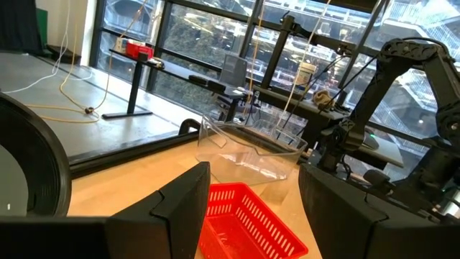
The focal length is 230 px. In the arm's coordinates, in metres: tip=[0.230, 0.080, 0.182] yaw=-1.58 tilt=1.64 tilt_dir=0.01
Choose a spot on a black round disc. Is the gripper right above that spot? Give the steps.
Black round disc: at (29, 140)
Going straight down, the gripper lands: below the image
Offset right in the image ≈ -0.129 m
Offset up in the image ≈ 0.035 m
Image right, in the arm's axes = (cos(yaw), sin(yaw)) = (cos(-1.58), sin(-1.58)) = (-0.009, -1.000)
Image up, in the arm's axes = (-sin(yaw), cos(yaw)) = (1.000, -0.009)
Move = offset right × image right + offset up × image up = -0.129 × (-0.009, -1.000) + 0.035 × (1.000, -0.009) = (0.036, 0.129) m
Goal = tip + move = (0.230, 0.080) + (0.036, 0.129) = (0.266, 0.209) m
Length of the move = √(0.036² + 0.129²) = 0.134 m
Lined up (within 0.02 m)? 0.134 ≥ 0.02, so no
